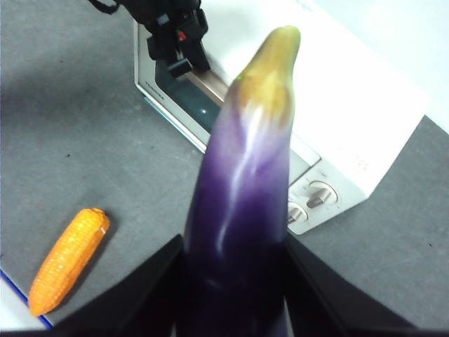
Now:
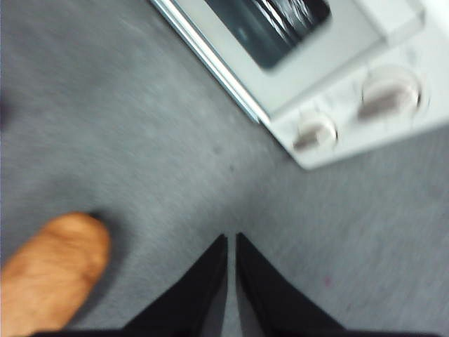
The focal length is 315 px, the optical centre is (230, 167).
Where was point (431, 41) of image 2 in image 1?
[330, 171]
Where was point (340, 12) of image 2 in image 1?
[288, 155]
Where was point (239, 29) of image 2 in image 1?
hidden
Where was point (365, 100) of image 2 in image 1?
[309, 198]
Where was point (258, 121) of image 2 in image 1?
hidden
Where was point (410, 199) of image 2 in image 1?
[390, 250]
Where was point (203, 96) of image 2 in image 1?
hidden
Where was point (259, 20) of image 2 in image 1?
hidden
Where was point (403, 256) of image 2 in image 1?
[386, 295]
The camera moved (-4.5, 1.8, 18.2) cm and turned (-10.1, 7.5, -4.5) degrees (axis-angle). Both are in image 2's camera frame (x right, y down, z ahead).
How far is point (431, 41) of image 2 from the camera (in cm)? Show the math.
In image 1: (330, 171)
Lens distortion: small
Without the rotation = (330, 171) rotated by (10.1, -7.5, 4.5) degrees = (289, 122)
Disparity in x = 289 - 431 = -142 px
Pixels from centre = 289 - 230 = 59 px
Depth = (focal length * move right - pixels from centre * move ahead) / disparity = (315 * (-4.5) - 59 * 18.2) / (-142) = (-1417.5 - 1073.8) / (-142) = -2491.3 / (-142) = 17.5 cm
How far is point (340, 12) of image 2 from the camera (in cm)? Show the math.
In image 1: (288, 155)
Lens distortion: small
Without the rotation = (288, 155) rotated by (10.1, -7.5, 4.5) degrees = (250, 102)
Disparity in x = 250 - 340 = -90 px
Pixels from centre = 250 - 230 = 20 px
Depth = (focal length * move right - pixels from centre * move ahead) / disparity = (315 * (-4.5) - 20 * 18.2) / (-90) = (-1417.5 - 364) / (-90) = -1781.5 / (-90) = 19.8 cm
